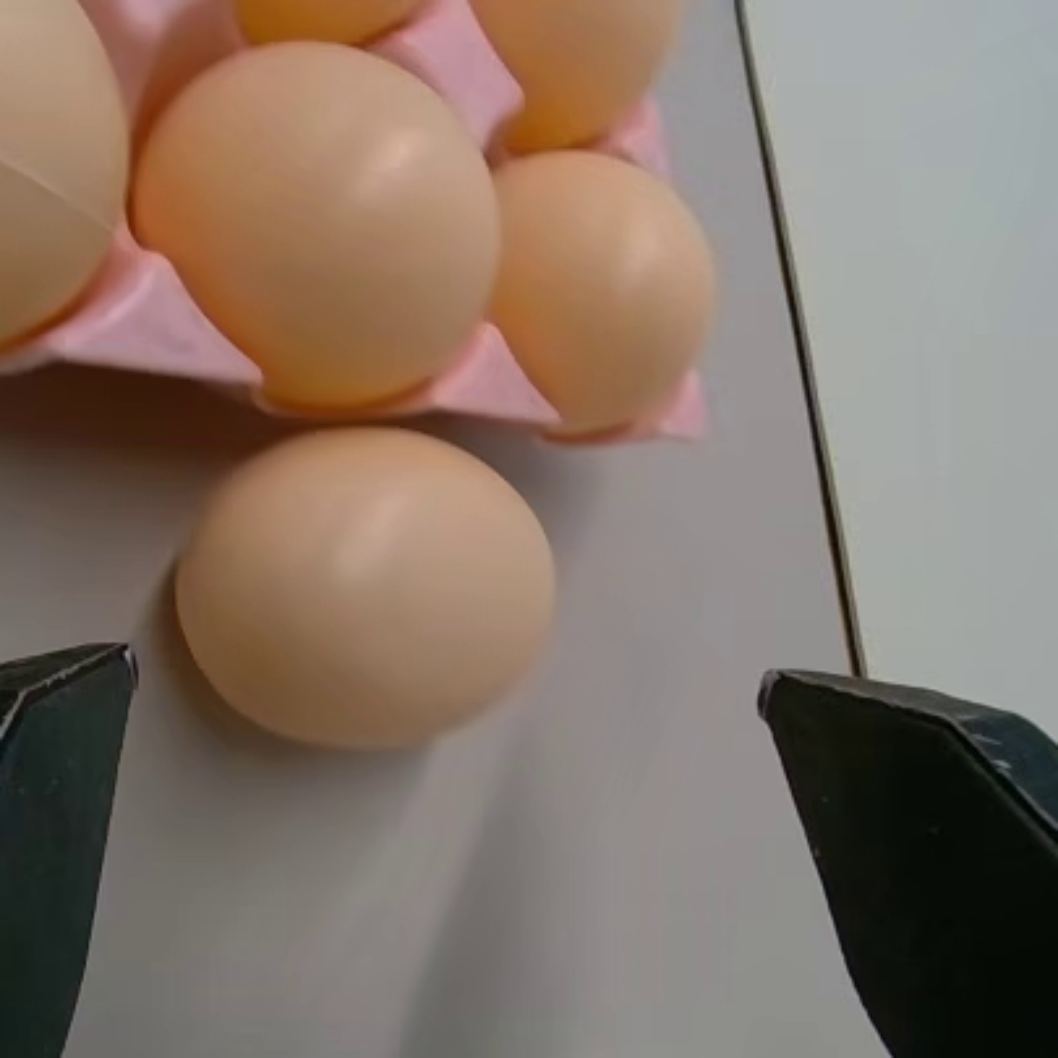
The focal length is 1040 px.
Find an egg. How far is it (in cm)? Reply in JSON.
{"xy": [367, 583], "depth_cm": 10.9}
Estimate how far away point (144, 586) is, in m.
0.12
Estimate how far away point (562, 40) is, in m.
0.14
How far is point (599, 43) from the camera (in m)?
0.14
